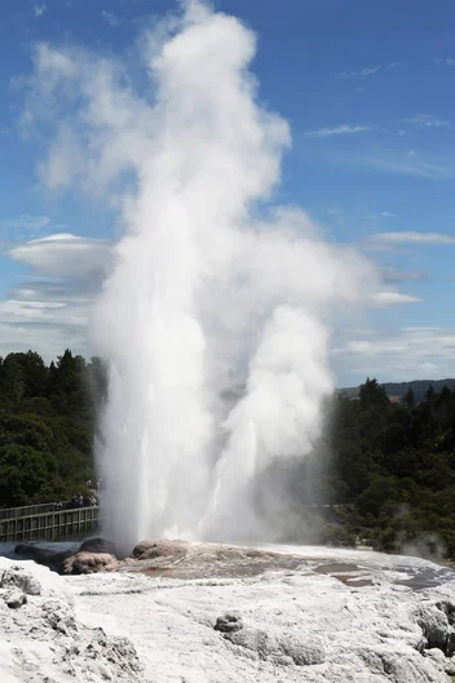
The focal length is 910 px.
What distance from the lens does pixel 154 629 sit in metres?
14.5

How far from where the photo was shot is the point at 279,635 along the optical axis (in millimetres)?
14202

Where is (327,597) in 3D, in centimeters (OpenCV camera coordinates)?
(183, 469, 1669)

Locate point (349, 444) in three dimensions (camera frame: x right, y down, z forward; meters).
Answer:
(5.94, 5.04, 44.48)

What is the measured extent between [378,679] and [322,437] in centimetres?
2814

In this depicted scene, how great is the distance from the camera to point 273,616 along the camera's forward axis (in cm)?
1515

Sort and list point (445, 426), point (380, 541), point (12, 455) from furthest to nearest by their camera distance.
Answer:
point (445, 426), point (12, 455), point (380, 541)

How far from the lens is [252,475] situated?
1147 inches

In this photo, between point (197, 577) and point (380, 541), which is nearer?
point (197, 577)

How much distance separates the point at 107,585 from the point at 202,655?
4676 mm

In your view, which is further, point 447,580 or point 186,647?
point 447,580

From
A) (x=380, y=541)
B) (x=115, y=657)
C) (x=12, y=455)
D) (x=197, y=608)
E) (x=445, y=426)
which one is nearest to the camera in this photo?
(x=115, y=657)

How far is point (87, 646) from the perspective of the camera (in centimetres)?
1214

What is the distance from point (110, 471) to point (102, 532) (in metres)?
1.74

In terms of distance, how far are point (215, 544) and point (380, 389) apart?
4461cm

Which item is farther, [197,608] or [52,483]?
[52,483]

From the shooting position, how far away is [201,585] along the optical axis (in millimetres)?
17956

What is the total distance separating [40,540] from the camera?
33.3m

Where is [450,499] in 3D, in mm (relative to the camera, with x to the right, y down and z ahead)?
(8541, 6046, 35025)

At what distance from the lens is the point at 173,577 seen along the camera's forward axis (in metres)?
19.2

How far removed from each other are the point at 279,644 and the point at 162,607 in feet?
8.40

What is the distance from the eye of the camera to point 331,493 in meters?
38.8

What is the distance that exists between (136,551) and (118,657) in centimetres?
1028
